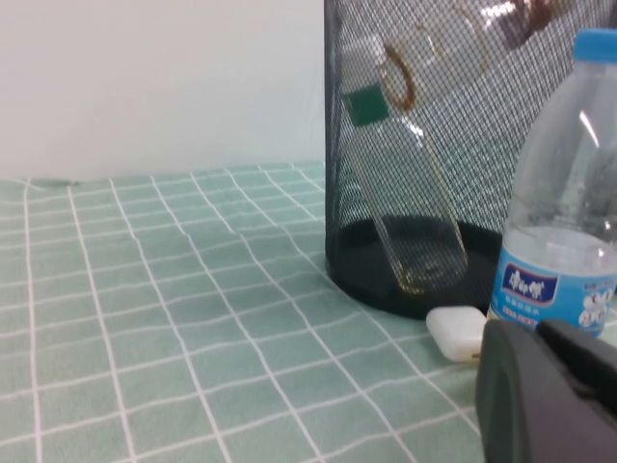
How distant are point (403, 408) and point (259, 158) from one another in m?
0.499

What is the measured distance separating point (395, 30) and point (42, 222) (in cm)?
41.7

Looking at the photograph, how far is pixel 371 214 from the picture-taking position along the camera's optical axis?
475 millimetres

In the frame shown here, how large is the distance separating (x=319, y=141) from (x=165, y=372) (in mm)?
494

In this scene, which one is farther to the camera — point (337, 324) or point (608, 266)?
point (337, 324)

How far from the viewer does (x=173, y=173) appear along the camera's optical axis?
2.476 ft

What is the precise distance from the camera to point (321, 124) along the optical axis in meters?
0.804

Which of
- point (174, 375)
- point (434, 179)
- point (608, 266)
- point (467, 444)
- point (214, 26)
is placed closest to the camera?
point (608, 266)

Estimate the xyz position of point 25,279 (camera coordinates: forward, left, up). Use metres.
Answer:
(0.502, 0.239, -0.034)

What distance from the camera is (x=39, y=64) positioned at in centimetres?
65.1

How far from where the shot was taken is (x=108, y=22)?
2.156 feet

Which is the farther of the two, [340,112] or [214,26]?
[214,26]

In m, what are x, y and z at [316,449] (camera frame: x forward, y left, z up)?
(0.331, -0.007, -0.118)

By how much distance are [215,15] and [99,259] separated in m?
0.335

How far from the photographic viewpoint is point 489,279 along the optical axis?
0.457 meters

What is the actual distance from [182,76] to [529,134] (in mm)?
498

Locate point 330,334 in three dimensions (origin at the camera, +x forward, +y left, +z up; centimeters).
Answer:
(43.2, -1.9, -7.0)

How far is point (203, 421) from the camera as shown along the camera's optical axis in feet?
1.149

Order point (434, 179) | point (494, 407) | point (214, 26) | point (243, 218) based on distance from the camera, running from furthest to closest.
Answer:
point (214, 26) → point (243, 218) → point (434, 179) → point (494, 407)

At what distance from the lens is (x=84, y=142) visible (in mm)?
704

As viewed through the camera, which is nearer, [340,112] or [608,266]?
[608,266]

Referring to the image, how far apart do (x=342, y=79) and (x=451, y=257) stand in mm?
161

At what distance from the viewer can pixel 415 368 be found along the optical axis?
1.298 feet
